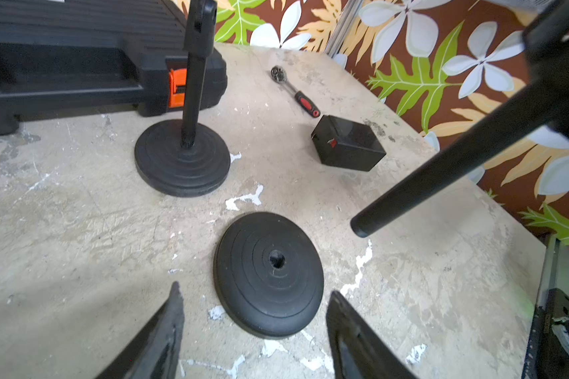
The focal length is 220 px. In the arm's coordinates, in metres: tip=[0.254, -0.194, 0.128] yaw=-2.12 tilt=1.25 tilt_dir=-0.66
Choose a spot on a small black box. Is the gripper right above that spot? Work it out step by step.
Small black box: pixel (346, 142)
Spot straight below the gripper: (212, 351)
Error right in the image ≈ 0.160 m
Error up in the image ≈ 0.244 m
Image right, in the arm's axes = (cos(yaw), sin(yaw)) = (cos(-2.12), sin(-2.12)) = (-0.522, -0.853)
Image up, in the arm's axes = (-sin(yaw), cos(yaw)) = (0.853, -0.522)
Move = error right × image right + error up × image up = 0.160 × (-0.522, -0.853) + 0.244 × (0.853, -0.522) = (0.125, -0.264) m
New position = tip + move = (0.254, -0.194) + (0.125, -0.264) = (0.379, -0.458) m
Distance to move = √(0.125² + (-0.264)²) = 0.292 m
Lined up (within 0.02 m)? 0.292 ≥ 0.02, so no
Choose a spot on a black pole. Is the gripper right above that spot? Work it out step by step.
Black pole: pixel (452, 163)
Spot straight below the gripper: (212, 351)
Error right in the image ≈ 0.085 m
Error up in the image ≈ 0.054 m
Image right, in the arm's axes = (cos(yaw), sin(yaw)) = (cos(-2.12), sin(-2.12)) = (-0.522, -0.853)
Image up, in the arm's axes = (-sin(yaw), cos(yaw)) = (0.853, -0.522)
Move = error right × image right + error up × image up = 0.085 × (-0.522, -0.853) + 0.054 × (0.853, -0.522) = (0.002, -0.101) m
New position = tip + move = (0.254, -0.194) + (0.002, -0.101) = (0.256, -0.295) m
Distance to move = √(0.002² + (-0.101)²) = 0.101 m
Lined up (within 0.02 m)? 0.101 ≥ 0.02, so no
